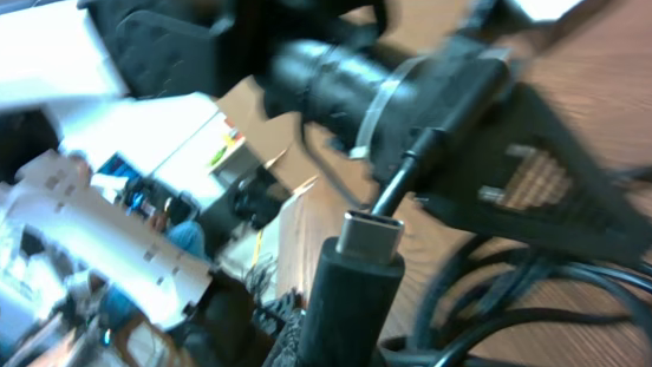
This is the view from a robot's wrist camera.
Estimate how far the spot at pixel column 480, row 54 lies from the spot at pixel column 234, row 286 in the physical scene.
About 36.1 cm

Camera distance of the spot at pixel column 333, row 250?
About 6.8 cm

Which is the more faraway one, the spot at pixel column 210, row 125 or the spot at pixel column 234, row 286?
The spot at pixel column 210, row 125

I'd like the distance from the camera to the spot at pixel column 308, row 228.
About 78.3 cm

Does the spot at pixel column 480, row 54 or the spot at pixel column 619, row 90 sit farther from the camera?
The spot at pixel column 619, row 90

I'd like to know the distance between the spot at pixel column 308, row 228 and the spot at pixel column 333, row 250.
About 72.0 cm

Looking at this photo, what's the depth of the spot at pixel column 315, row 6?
About 18.0 cm

